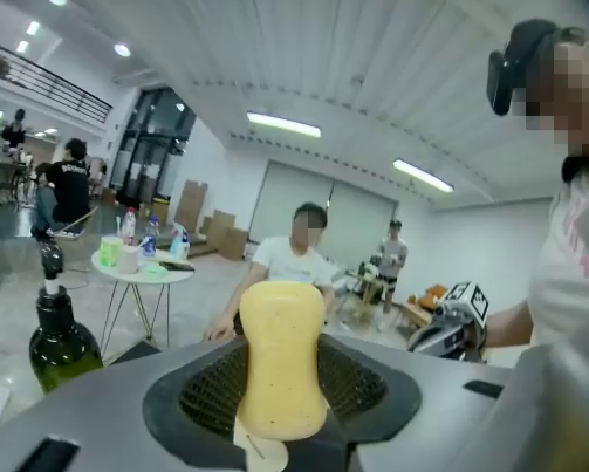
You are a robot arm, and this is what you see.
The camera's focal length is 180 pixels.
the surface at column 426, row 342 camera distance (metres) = 0.23
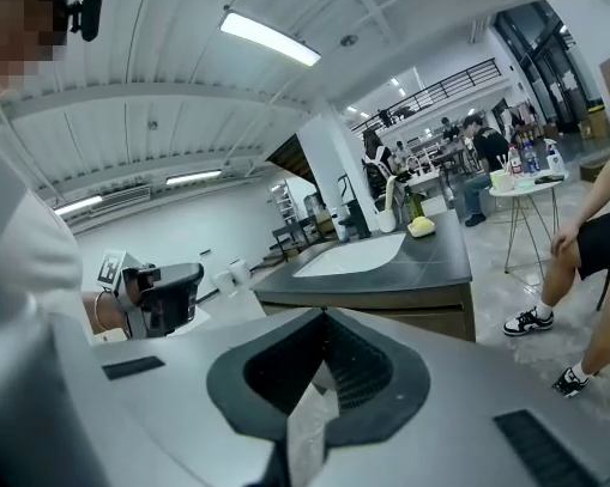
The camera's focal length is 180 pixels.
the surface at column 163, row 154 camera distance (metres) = 2.55
